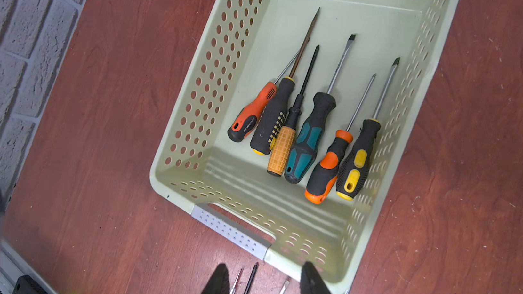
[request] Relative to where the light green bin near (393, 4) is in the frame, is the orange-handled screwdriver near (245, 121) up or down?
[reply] Down
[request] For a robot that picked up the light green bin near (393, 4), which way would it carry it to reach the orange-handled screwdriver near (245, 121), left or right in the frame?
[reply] Left
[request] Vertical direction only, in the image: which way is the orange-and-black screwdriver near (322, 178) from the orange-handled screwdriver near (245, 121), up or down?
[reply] Down
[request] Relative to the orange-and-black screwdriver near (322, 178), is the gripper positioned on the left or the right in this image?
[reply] Left
